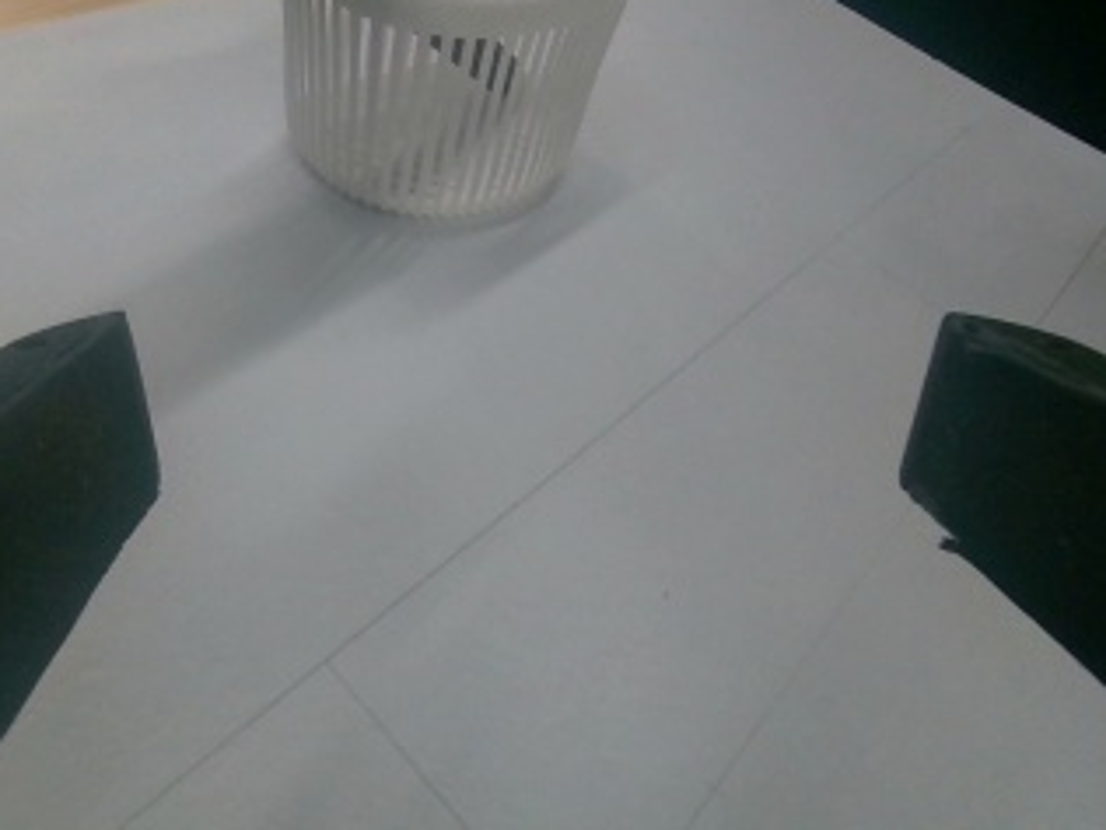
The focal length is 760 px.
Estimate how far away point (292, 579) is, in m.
0.21
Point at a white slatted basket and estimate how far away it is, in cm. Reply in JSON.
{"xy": [439, 78], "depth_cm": 24.8}
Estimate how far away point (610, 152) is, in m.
0.36
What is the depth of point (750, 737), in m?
0.21
